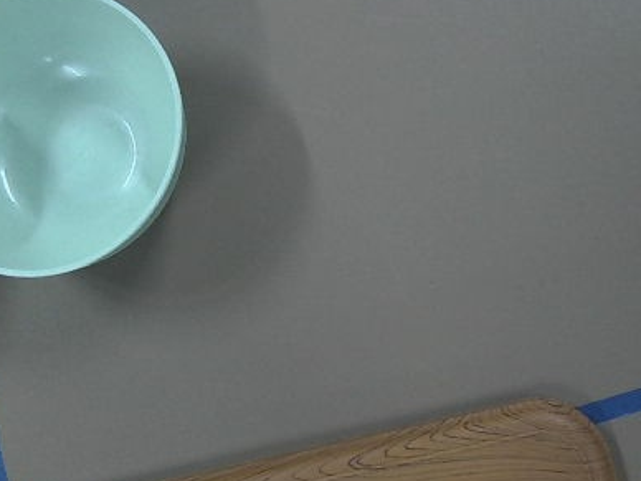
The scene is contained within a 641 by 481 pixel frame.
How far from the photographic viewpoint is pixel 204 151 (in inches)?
15.65

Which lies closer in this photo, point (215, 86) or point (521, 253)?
point (521, 253)

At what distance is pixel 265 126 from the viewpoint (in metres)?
0.396

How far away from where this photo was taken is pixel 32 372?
15.44 inches

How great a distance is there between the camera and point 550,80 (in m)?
0.384

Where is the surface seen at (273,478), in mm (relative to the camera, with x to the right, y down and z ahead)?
(-22, 111, 360)

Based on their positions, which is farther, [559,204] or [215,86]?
[215,86]

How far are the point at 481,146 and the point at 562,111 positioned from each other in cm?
4.3

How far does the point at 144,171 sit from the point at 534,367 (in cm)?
21.4

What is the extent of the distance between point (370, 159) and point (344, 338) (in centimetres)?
9.1

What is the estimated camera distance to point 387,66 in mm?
394

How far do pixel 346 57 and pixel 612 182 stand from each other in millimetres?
147

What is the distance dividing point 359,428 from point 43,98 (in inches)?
9.05

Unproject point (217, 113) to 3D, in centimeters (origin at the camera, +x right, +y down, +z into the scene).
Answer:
(-5.4, -6.6, 40.0)

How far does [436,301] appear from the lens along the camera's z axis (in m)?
0.376

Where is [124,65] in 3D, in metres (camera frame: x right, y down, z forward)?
(-0.096, -0.086, 0.377)

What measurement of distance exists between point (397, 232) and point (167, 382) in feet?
0.449

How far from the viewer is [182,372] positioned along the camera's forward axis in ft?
1.259

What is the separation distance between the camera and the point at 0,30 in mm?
366

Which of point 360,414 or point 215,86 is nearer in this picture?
point 360,414

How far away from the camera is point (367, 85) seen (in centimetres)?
39.3
